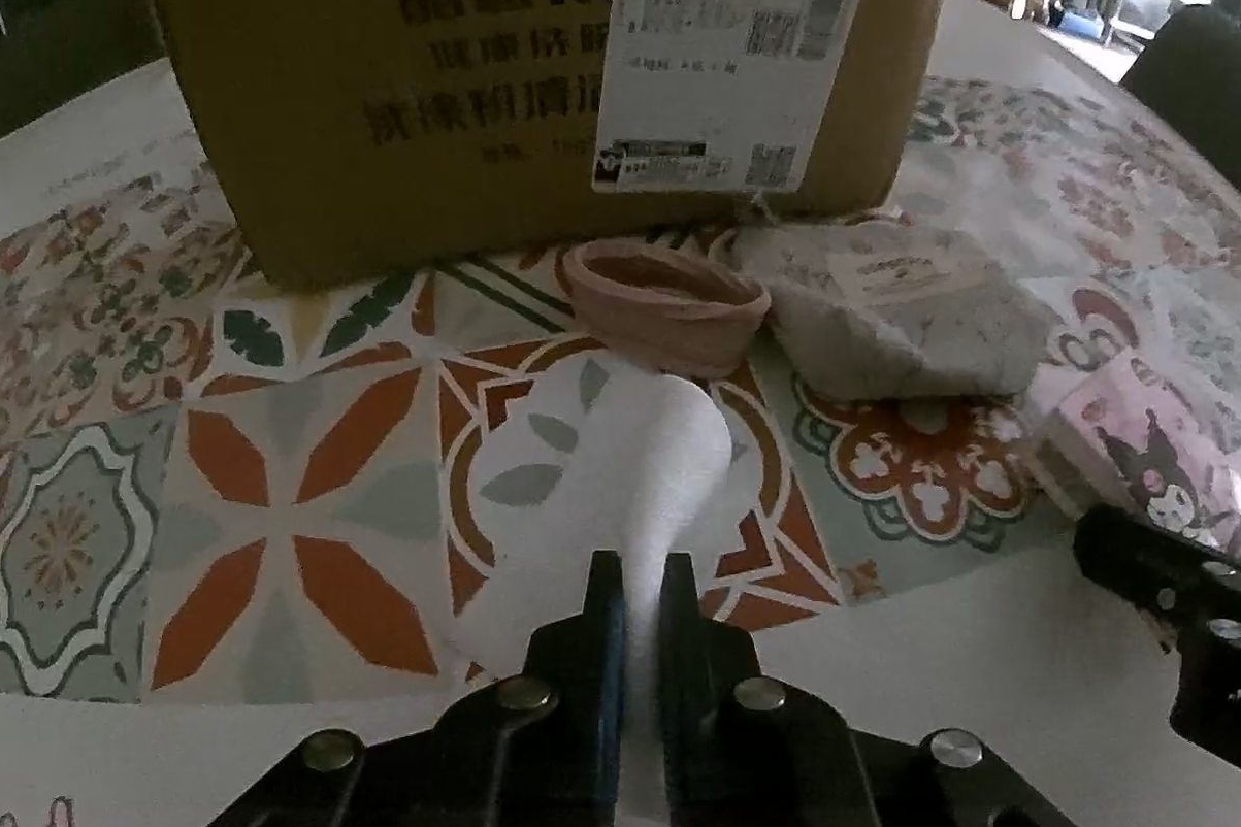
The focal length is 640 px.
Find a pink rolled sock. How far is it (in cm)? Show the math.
Position in the image: (667, 303)
Endpoints: (561, 274), (753, 338)
Span in the image = sqrt((753 - 561)**2 + (338 - 274)**2) = 202 px
Physical span ~ 5.7 cm
Depth = focal length * physical span / span in the image = 640 * 5.7 / 202 = 18.1 cm
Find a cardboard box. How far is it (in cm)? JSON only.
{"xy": [441, 53], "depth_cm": 14.4}
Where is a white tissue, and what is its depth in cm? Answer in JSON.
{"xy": [677, 474], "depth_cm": 14.4}
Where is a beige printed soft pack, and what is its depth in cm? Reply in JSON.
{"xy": [895, 318], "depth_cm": 17.2}
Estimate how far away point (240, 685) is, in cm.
12.1
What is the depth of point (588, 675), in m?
0.081
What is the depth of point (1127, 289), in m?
0.217
